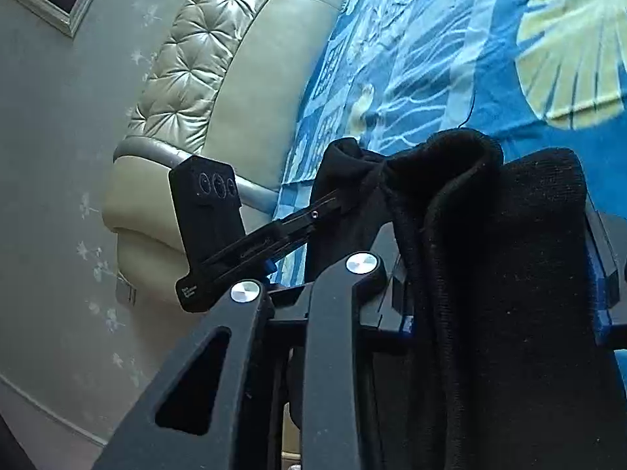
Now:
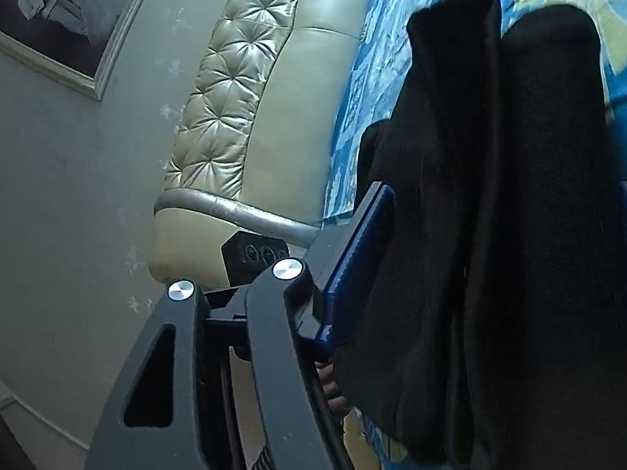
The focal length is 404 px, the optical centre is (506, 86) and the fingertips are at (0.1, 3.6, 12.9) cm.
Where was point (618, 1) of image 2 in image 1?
out of view
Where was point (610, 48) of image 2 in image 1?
[625, 51]
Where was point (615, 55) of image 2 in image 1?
out of view
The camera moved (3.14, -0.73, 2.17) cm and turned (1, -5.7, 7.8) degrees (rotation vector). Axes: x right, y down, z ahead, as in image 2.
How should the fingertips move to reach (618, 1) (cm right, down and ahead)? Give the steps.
In image 1: out of view, so can't triangulate
Depth ≈ 17.1 cm
Right of the camera ≈ 4.9 cm
Down from the camera ≈ -3.8 cm
Offset = (right, down, depth) - fingertips = (4.9, -3.8, 17.1) - (0.1, 3.6, 12.9) = (4.8, -7.4, 4.2) cm
Would closing now pinch that exact spot? no
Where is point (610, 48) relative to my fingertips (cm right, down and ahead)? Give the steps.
In image 1: (625, 51)
Lens distortion: small
Corrected for the turn = (625, 51) rotated by (-1, 5.7, -7.8) degrees = (664, 38)
Shift in x = 664 - 610 = 54 px
Pixels from centre = 664 - 506 = 158 px
Depth = (focal length * move right - pixels from centre * move ahead) / shift = (404 * 3.14 - 158 * 2.17) / 54 = (1268.56 - 342.86) / 54 = 925.7 / 54 = 17.1 cm
Right of the camera = (x - centre x) * depth / focal length = (610 - 506) * 17.1 / 404 = 4.4 cm
Down from the camera = (y - centre y) * depth / focal length = (48 - 86) * 17.1 / 404 = -1.6 cm
Offset = (right, down, depth) - fingertips = (4.4, -1.6, 17.1) - (0.1, 3.6, 12.9) = (4.3, -5.2, 4.2) cm
Would closing now pinch that exact spot? no
